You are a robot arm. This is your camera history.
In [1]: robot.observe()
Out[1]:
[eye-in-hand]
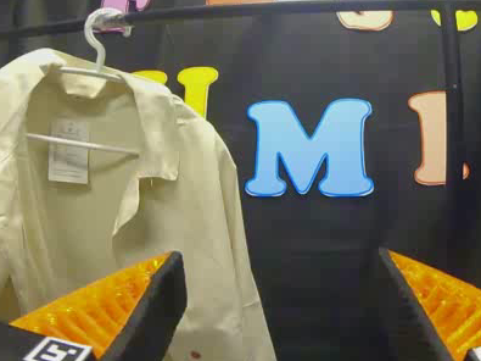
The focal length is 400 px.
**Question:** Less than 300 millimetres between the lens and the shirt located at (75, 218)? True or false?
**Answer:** False.

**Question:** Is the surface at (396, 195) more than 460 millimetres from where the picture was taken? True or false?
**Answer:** True.

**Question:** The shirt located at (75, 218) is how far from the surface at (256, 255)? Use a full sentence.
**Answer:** The real-world distance between the surface at (256, 255) and the shirt located at (75, 218) is approximately 671 millimetres.

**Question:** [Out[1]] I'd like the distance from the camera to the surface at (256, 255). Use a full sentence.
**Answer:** The estimated depth of the surface at (256, 255) from the camera is 1068 millimetres.

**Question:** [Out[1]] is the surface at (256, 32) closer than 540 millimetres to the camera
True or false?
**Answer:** False.

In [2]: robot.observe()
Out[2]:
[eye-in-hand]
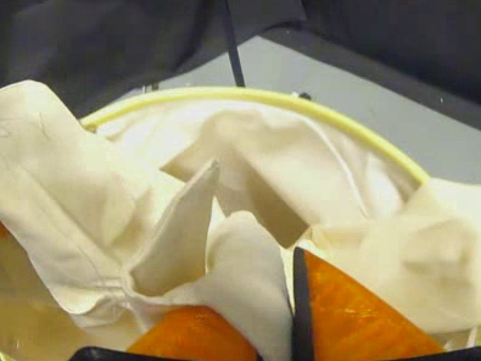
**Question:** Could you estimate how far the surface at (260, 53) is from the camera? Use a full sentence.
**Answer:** From the lens, the surface at (260, 53) is about 1012 millimetres away.

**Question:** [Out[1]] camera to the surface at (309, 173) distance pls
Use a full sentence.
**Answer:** From where the picture was taken, the surface at (309, 173) is about 1037 millimetres away.

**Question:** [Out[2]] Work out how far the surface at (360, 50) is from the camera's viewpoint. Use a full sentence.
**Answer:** The camera sees the surface at (360, 50) at a depth of 927 millimetres.

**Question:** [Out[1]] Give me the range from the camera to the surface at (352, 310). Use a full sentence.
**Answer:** The z-distance from the camera to the surface at (352, 310) is 1027 millimetres.

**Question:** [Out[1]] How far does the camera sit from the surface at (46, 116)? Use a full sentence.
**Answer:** By my estimate, the surface at (46, 116) is 427 millimetres from the camera.

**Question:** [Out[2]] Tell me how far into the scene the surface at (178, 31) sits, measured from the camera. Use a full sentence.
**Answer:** The surface at (178, 31) appears at a camera distance of 969 millimetres.

